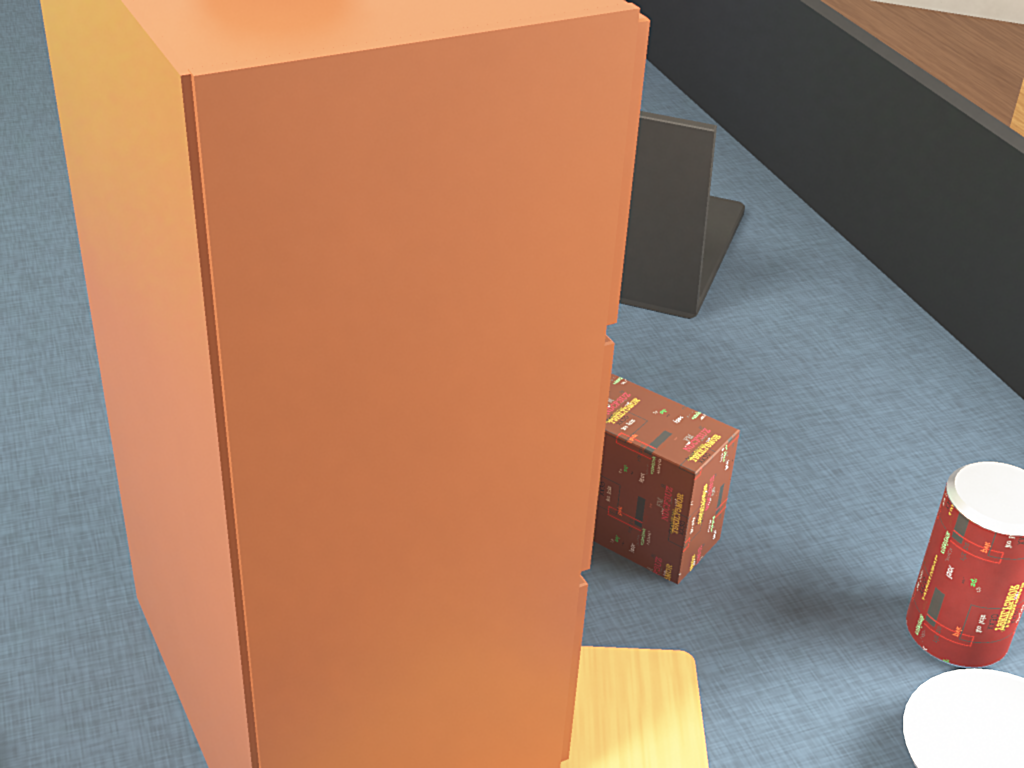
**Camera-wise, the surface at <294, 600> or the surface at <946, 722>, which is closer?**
The surface at <294, 600> is nearer.

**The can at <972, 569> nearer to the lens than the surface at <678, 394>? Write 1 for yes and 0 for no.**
1

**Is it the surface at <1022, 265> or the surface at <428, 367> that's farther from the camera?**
The surface at <1022, 265> is the farther one.

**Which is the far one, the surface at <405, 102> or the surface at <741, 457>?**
The surface at <741, 457> is further.

